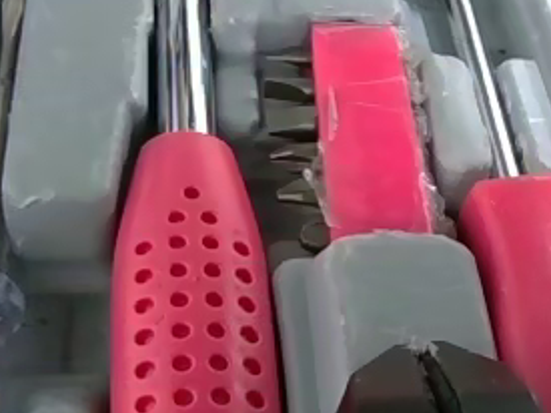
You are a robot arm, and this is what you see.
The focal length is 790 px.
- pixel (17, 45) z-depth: 5.3 in.
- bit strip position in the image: (359, 133)
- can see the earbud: No.
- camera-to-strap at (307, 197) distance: Not visible.
